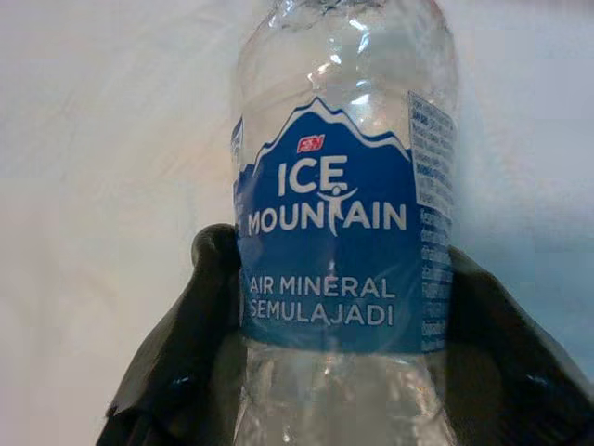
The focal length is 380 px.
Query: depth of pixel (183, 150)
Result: About 19 centimetres.
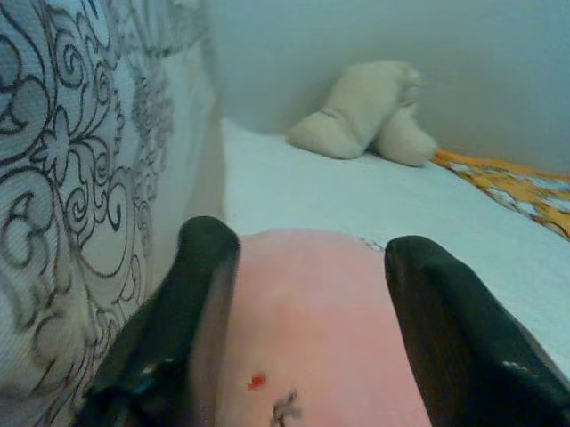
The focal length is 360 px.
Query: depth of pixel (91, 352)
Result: About 13 centimetres.
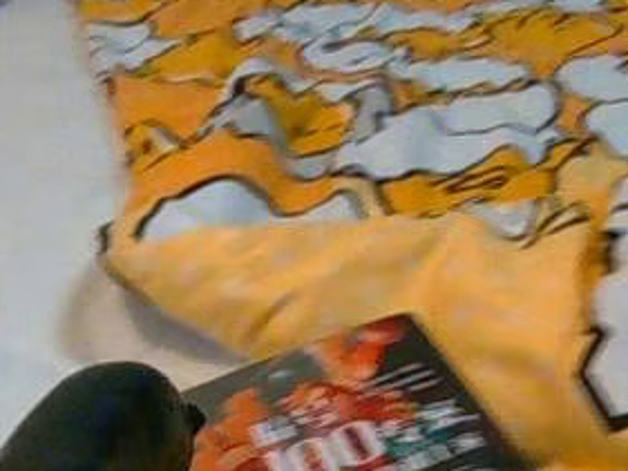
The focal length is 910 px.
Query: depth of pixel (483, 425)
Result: About 33 centimetres.
